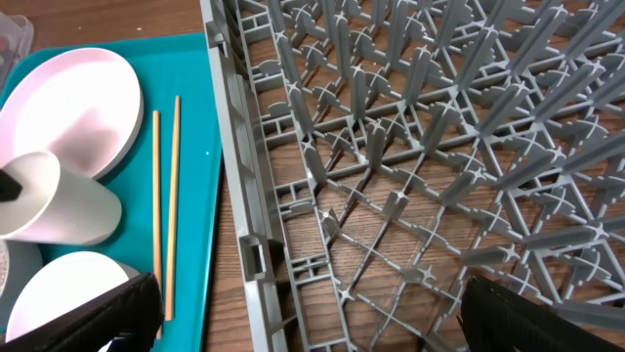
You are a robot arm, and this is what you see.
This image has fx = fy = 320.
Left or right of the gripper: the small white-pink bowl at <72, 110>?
The lateral correction needed for the small white-pink bowl at <72, 110> is to the left.
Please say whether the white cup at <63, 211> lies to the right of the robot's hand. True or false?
false
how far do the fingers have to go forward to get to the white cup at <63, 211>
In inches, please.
In the pointing direction, the distance still to close between the jaws and the white cup at <63, 211> is 6.2 inches.
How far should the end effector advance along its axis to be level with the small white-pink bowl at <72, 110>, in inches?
The forward offset of the small white-pink bowl at <72, 110> from the gripper's fingertips along the tool axis is 12.2 inches.
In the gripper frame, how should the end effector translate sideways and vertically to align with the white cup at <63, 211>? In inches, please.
In gripper coordinates, pointing the fingers straight at the white cup at <63, 211> calls for a shift of 8.3 inches to the left and 2.7 inches down.
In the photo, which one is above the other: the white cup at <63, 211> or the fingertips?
The white cup at <63, 211> appears above the fingertips in the photo.
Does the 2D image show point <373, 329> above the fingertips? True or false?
False.
